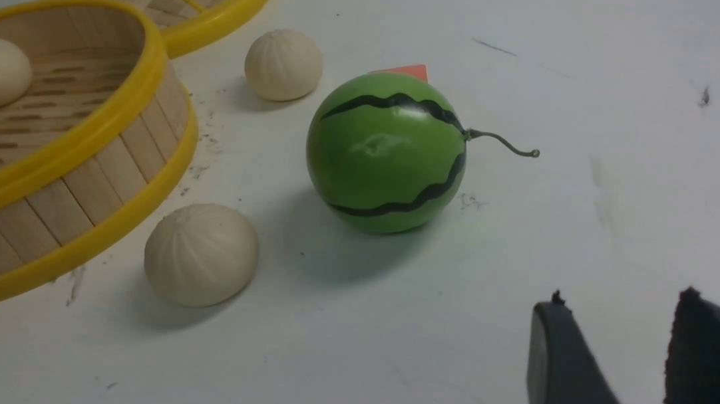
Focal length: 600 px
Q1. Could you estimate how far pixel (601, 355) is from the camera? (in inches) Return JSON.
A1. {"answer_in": 9.3}

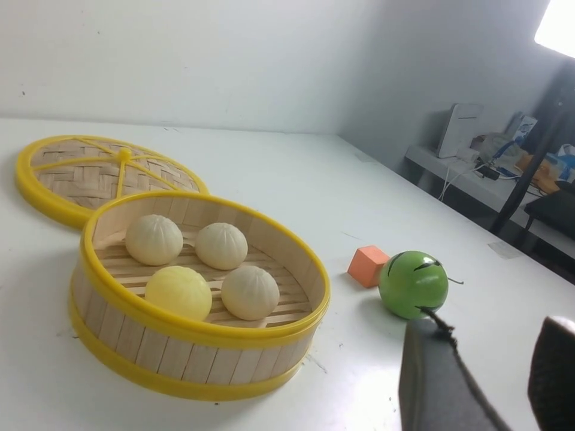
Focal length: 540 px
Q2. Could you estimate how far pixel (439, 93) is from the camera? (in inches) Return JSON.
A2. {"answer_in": 55.2}

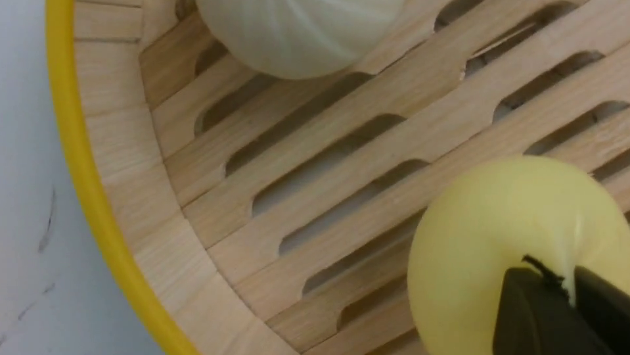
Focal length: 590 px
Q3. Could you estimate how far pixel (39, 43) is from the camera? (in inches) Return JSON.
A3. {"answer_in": 7.9}

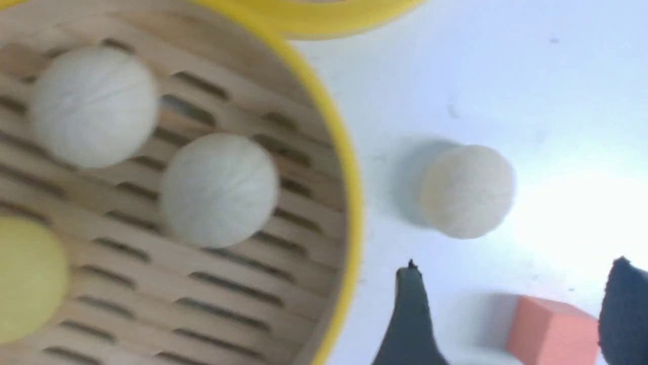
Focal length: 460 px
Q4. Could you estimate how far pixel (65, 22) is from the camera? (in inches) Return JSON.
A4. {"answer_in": 7.9}

